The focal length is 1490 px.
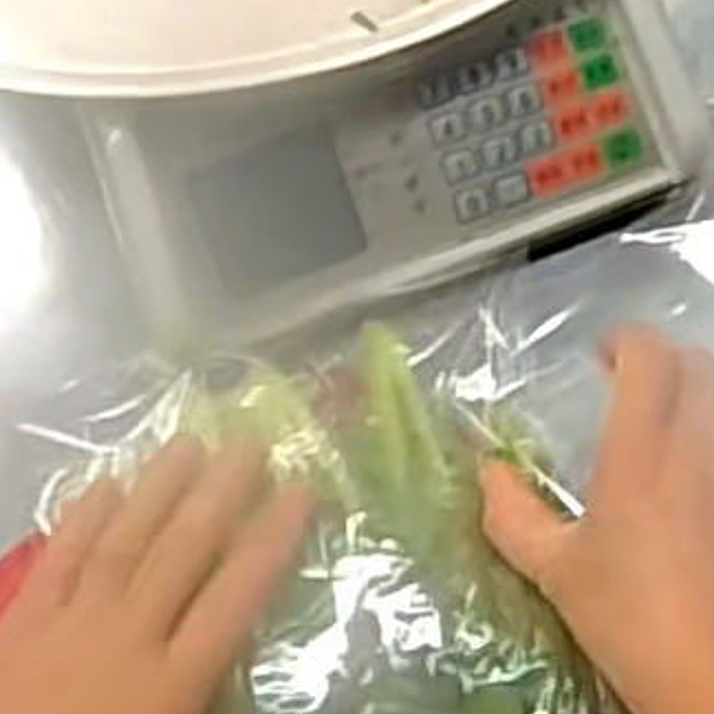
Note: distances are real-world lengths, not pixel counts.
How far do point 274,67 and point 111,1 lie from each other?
0.07m

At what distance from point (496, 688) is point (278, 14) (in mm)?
250

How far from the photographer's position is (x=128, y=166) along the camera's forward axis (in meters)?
0.55

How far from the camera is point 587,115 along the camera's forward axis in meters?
0.59

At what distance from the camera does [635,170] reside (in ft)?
1.96

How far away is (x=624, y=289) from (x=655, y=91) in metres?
0.08

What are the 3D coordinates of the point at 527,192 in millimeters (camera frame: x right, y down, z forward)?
(69, -66, 597)

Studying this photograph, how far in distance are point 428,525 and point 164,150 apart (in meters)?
0.17

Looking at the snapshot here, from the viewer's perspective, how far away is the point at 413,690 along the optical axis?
1.616ft

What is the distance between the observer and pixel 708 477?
0.49 m

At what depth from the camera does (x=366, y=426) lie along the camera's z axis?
533 mm

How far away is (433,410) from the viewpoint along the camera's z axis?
55.3cm

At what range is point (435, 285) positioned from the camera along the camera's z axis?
59.7 cm

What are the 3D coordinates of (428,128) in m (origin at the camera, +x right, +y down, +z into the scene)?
(0.028, -0.090, 0.582)

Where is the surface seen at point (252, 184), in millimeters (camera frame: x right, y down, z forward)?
(-40, -66, 564)

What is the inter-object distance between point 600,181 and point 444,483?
14.9cm

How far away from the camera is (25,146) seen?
0.64 m

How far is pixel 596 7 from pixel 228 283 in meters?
0.18
